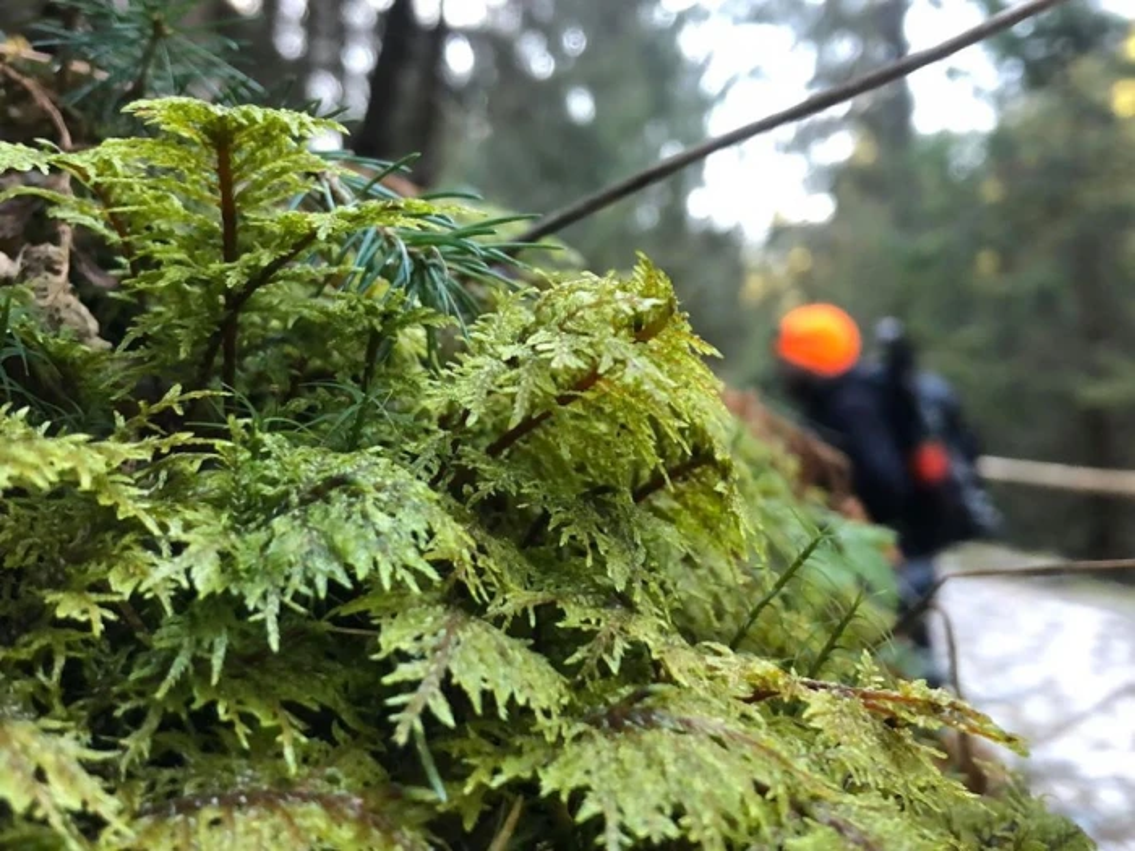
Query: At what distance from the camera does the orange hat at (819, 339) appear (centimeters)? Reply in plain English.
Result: Roughly 317 cm.
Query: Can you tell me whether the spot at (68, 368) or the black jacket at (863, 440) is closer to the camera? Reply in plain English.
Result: The nearer one is the spot at (68, 368).
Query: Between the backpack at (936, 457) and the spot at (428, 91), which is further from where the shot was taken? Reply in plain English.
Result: The spot at (428, 91) sits farther back.
